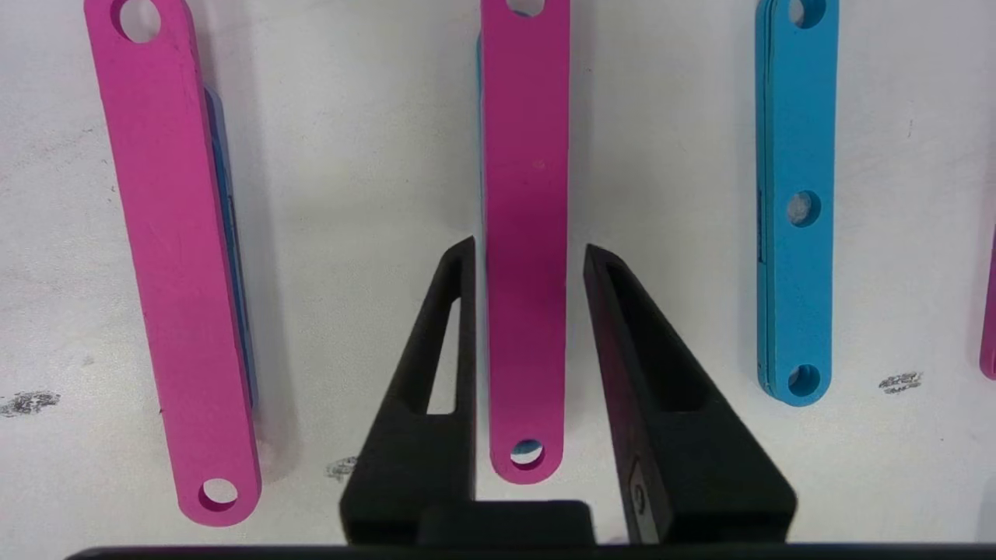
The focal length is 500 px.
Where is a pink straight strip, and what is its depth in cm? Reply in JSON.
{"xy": [146, 71], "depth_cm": 10.6}
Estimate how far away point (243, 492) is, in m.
0.129
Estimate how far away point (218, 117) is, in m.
0.122
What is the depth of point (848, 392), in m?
0.159
